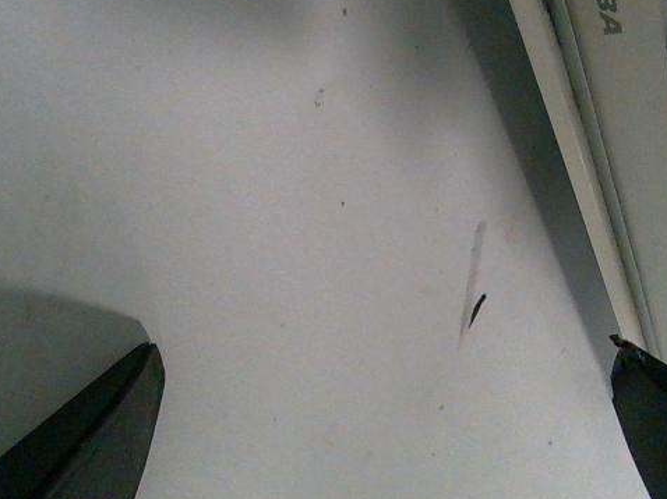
Quick one: depth of point 590,98?
1: 0.14 m 2: 0.09 m
1
Identify the one closer to the camera: point 249,370 or point 563,138.
1: point 563,138 2: point 249,370
2
I'd like to know which is nearer the camera: point 523,223 or point 179,239.
1: point 179,239 2: point 523,223
1
At what distance from the camera does point 505,305 appear?
1: 0.12 m 2: 0.20 m 3: 0.07 m 4: 0.04 m
2
how far is it point 523,223 to point 590,98
1: 0.07 m 2: 0.05 m 3: 0.03 m
1
What's the camera depth reading for point 316,202?
1: 0.13 m 2: 0.18 m 3: 0.09 m
1
For the log: distance between point 505,305 and point 316,202?
1: 0.11 m 2: 0.05 m 3: 0.03 m 4: 0.07 m
1
